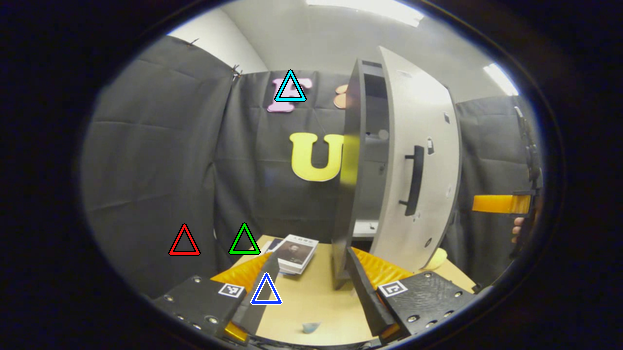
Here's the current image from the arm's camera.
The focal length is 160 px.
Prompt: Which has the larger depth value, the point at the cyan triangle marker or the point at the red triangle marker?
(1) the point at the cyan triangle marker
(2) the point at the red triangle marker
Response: (1)

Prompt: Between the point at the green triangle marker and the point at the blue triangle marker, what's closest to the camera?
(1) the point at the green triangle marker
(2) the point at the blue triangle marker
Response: (2)

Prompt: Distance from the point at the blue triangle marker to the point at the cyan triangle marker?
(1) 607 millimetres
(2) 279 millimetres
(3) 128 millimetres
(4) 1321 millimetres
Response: (4)

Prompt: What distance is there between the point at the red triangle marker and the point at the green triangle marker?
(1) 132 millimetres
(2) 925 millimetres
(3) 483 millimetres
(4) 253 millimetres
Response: (3)

